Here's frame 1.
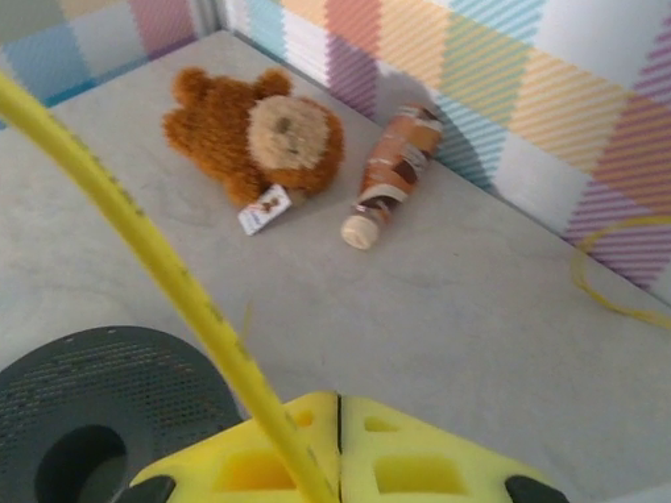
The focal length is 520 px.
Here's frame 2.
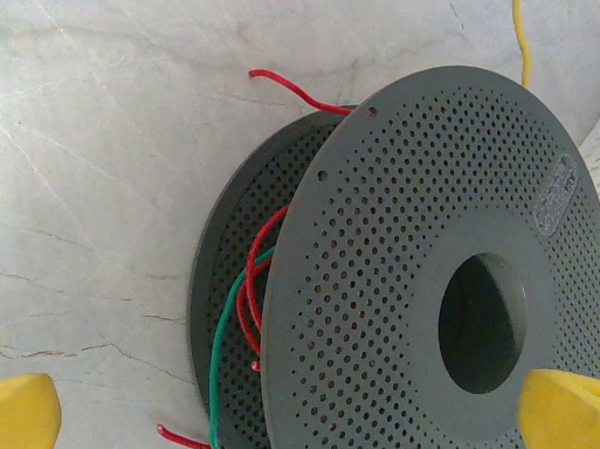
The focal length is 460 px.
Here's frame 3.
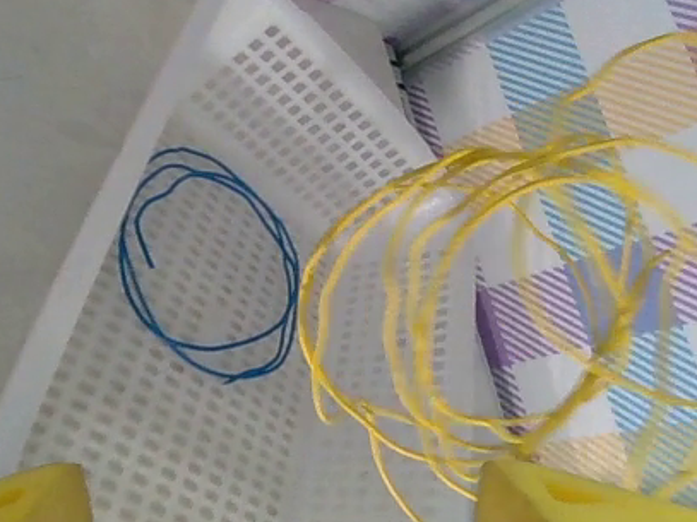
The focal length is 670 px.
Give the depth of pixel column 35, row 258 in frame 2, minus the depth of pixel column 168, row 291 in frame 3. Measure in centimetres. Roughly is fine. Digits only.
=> -24
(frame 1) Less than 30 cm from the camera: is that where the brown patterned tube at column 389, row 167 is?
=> no
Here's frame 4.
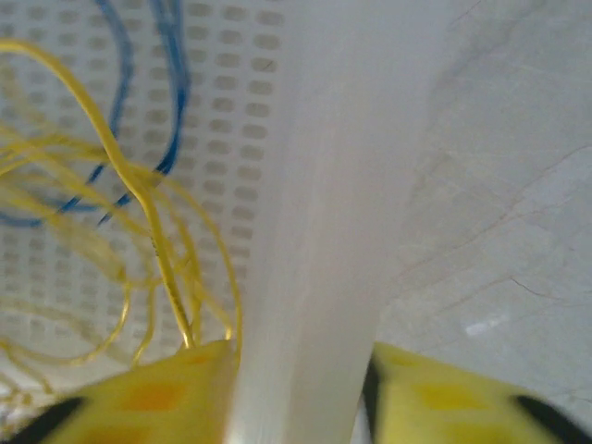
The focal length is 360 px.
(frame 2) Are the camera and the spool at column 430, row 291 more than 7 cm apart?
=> yes
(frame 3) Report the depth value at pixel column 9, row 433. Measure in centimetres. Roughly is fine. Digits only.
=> 20
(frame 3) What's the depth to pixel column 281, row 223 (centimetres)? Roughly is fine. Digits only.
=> 48
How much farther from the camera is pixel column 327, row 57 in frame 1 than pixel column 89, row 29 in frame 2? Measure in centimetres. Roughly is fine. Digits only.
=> 47
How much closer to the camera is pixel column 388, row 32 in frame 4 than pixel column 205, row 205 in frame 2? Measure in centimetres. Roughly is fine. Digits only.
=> 4
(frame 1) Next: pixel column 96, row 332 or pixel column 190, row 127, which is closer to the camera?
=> pixel column 96, row 332
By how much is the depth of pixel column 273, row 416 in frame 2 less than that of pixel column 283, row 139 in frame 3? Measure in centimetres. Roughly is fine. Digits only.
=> 34
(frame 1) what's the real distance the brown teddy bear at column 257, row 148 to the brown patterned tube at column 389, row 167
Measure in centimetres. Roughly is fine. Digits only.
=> 13
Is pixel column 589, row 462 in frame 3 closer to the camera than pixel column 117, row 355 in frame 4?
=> no
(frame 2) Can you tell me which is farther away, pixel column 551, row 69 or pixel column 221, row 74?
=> pixel column 551, row 69
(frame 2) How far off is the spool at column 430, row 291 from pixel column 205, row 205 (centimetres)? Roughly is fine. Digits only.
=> 10
